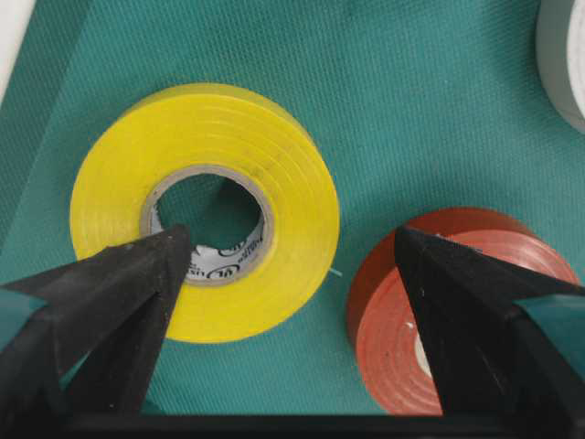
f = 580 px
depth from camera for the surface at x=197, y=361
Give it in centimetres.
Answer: 20.2 centimetres
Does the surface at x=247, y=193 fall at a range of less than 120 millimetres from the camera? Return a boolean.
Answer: False
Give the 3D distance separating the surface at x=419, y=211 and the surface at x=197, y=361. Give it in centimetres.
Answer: 9.1 centimetres
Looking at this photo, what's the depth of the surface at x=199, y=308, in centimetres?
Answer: 17.2 centimetres
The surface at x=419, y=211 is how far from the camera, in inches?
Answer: 7.4 inches
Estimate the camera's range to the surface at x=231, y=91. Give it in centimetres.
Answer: 15.9 centimetres
